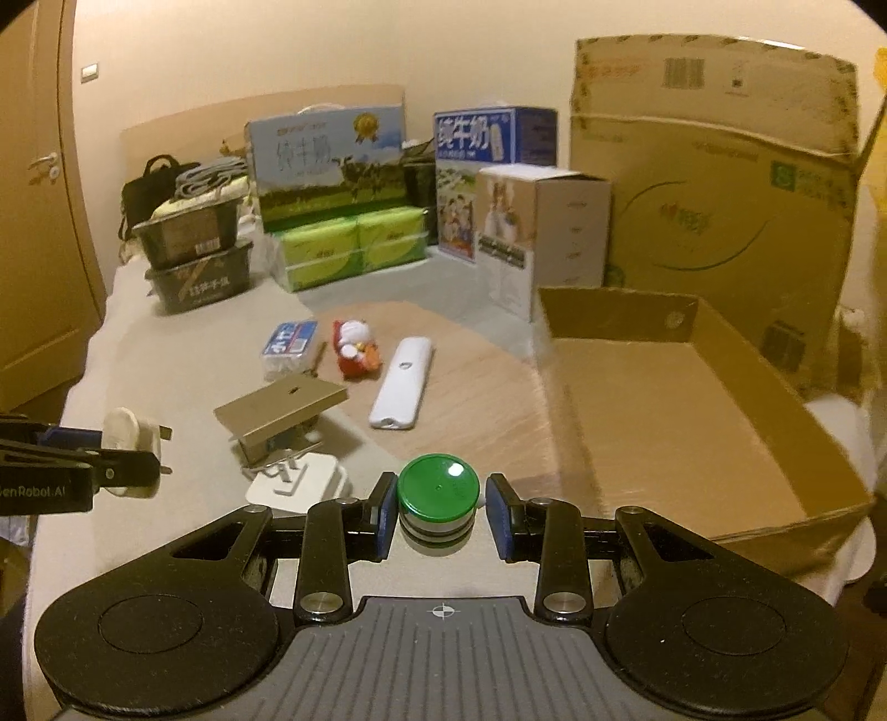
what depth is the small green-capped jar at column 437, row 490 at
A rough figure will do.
~5 in
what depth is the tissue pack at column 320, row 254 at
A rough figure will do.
~24 in
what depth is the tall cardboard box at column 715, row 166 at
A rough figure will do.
~13 in
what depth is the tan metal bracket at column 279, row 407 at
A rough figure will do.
~11 in
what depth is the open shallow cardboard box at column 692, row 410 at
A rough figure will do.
~14 in
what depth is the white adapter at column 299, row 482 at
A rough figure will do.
~10 in
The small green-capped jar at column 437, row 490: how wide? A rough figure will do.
~1 in
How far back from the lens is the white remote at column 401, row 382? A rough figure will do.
~15 in
